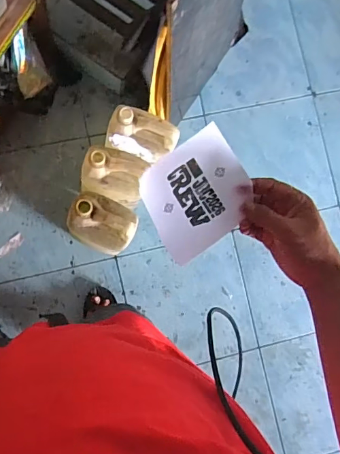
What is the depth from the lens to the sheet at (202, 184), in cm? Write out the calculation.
Opposite edges: (153, 225), (240, 162)
Actual size across the view: about 12.0 cm
Apparent size = sqrt((240 - 153)^2 + (225 - 162)^2) = 107 px
Focal length: about 430 px
Distance = focal length * actual size / apparent size = 430 * 12.0 / 107 = 48.2 cm
